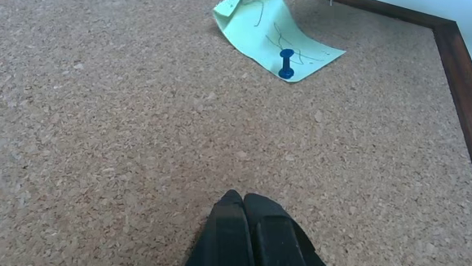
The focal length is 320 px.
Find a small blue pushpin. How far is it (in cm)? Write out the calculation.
Position in the image: (286, 64)
Edges: (286, 49), (286, 78)
Size in pixels = 78 - 49 = 29 px
True size ≈ 1.4 cm
Depth = focal length · true size / size in pixels = 320 · 1.4 / 29 = 15.4 cm
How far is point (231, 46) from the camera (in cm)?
17.2
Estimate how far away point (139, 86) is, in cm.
13.9
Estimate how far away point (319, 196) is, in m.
0.115
